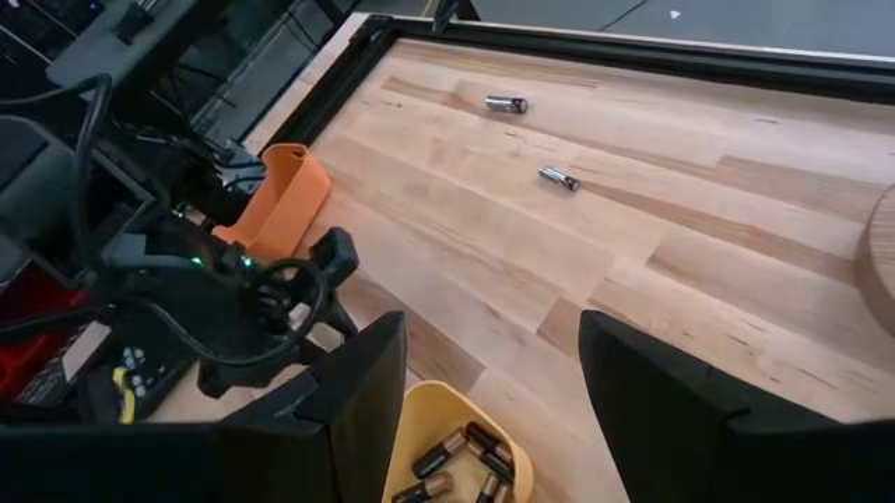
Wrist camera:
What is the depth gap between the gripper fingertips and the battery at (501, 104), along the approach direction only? 43.4cm from the fingertips.
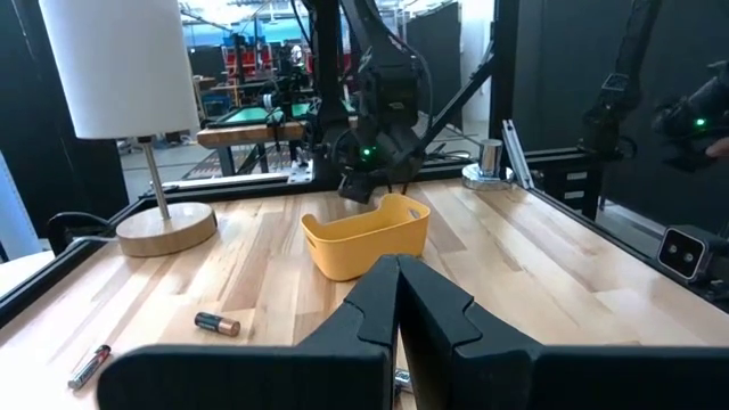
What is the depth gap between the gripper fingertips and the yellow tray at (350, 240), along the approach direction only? 26.8cm from the fingertips.
